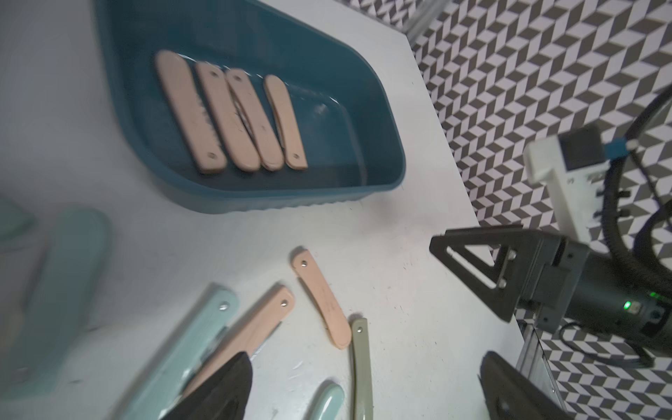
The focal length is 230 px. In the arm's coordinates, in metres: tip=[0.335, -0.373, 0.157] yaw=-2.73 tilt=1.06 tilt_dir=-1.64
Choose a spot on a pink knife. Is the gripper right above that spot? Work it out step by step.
Pink knife: pixel (251, 333)
Spot straight below the gripper: (254, 347)
Offset right in the picture ~ -0.005 m
Offset up in the picture ~ 0.010 m
Picture right, in the arm's axes = (cos(yaw), sin(yaw)) = (cos(-2.73), sin(-2.73)) = (-0.916, -0.400)
Picture up, in the arm's axes = (-sin(yaw), cos(yaw)) = (0.400, -0.916)
Move = offset right * picture right + offset up * picture up = -0.005 * (-0.916, -0.400) + 0.010 * (0.400, -0.916) = (0.009, -0.007) m
New position = tip + move = (0.335, -0.373) + (0.009, -0.007) = (0.344, -0.380) m
Length of the move = sqrt(0.009**2 + (-0.007)**2) = 0.011 m
Lined up (within 0.02 m)? 0.011 < 0.02, so yes
